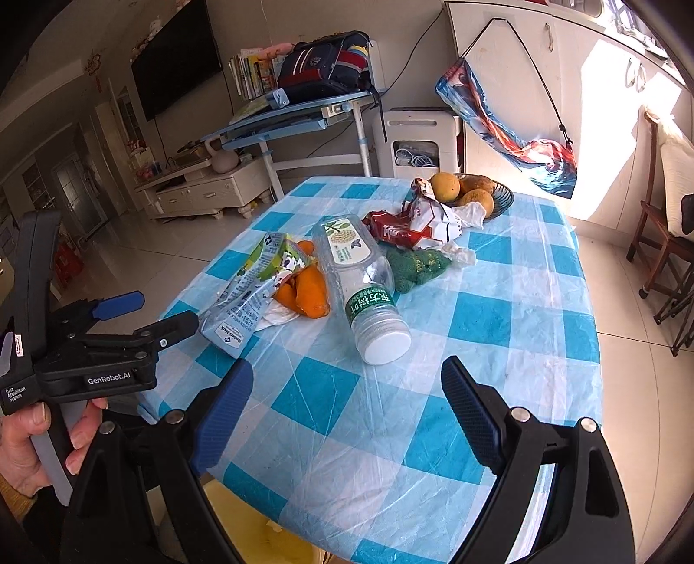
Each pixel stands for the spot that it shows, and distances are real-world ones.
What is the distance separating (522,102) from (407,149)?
0.540m

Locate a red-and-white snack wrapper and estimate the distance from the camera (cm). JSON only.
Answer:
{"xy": [417, 225], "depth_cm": 25.5}

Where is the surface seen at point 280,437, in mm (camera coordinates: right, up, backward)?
(-49, -108, -173)

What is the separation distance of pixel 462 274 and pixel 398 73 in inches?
47.04

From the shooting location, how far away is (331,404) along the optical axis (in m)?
0.188

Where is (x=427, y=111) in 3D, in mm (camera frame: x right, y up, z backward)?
(316, 712, -849)

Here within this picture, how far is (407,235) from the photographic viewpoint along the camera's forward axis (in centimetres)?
26.3

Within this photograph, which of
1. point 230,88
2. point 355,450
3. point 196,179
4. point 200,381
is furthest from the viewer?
point 196,179

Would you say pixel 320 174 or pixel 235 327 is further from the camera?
pixel 320 174

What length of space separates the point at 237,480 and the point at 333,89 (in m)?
1.015

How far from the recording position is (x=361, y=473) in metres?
0.144

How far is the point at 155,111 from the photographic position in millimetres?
1487

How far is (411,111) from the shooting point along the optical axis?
2.827 feet

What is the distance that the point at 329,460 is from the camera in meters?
0.155

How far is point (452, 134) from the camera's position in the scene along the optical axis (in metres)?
0.854

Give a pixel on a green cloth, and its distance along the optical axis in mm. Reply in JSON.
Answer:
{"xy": [417, 267], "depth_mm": 246}

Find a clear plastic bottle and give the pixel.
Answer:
(369, 295)

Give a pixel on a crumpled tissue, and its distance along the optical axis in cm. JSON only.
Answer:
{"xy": [460, 254], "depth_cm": 25.3}

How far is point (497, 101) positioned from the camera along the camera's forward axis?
0.665 metres

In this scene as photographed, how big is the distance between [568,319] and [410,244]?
0.589ft
